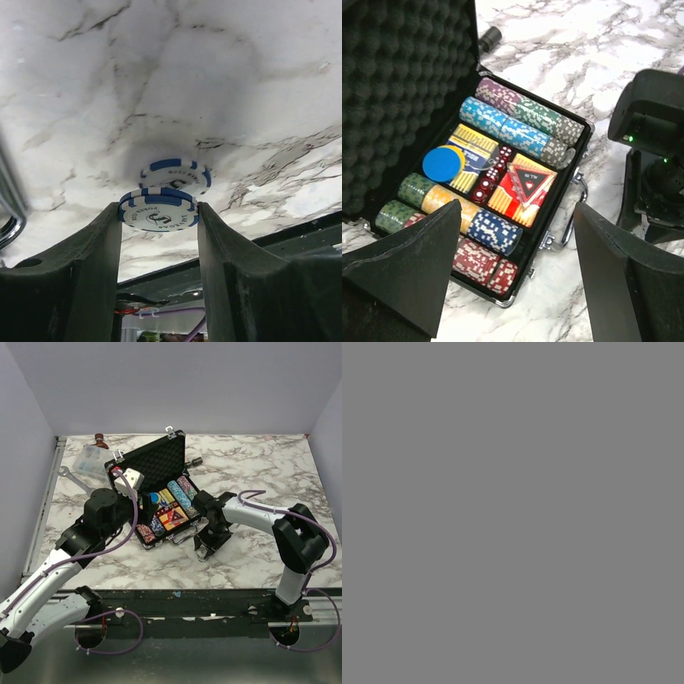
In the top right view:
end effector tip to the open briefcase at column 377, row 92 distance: 22.5 cm
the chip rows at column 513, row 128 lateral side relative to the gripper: left
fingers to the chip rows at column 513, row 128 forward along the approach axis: 23.0 cm
